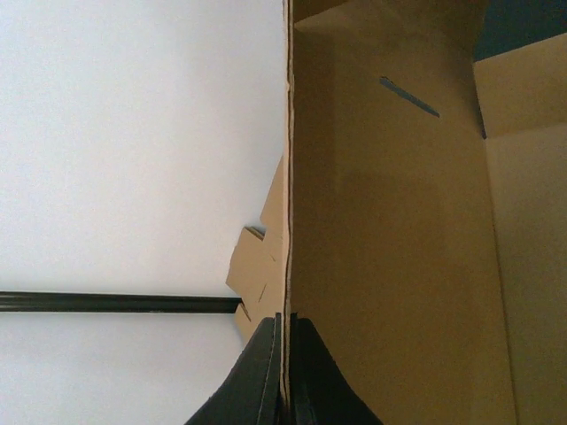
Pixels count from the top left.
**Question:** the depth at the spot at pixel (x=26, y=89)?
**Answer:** 20.6 in

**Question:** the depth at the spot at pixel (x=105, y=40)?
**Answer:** 20.4 in

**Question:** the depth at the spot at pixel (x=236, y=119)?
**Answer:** 25.1 in

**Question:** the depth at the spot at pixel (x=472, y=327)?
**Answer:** 7.5 in

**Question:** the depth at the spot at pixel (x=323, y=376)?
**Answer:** 2.4 in

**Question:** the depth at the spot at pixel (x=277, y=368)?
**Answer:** 2.6 in

